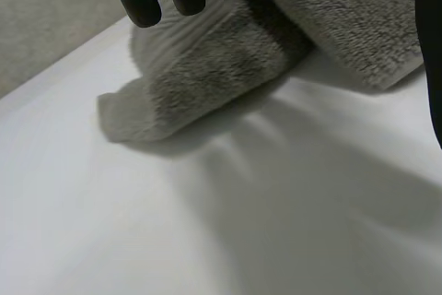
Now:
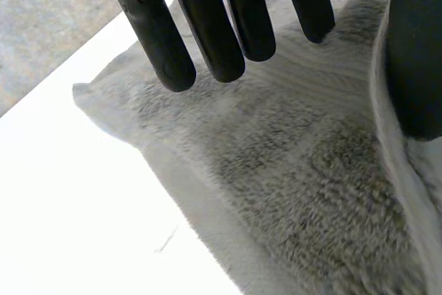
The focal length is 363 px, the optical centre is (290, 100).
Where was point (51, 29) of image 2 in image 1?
out of view
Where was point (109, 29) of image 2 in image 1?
out of view
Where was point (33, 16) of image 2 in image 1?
out of view
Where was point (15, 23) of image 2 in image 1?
out of view
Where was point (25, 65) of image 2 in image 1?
out of view
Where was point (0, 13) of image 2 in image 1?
out of view
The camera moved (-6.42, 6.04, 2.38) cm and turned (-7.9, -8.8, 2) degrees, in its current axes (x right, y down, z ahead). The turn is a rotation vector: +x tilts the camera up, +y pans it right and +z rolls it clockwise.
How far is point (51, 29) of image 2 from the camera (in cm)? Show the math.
In image 1: out of view, so can't triangulate
Estimated depth: about 59.3 cm
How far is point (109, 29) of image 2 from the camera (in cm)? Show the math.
In image 1: out of view, so can't triangulate
Estimated depth: about 59.8 cm
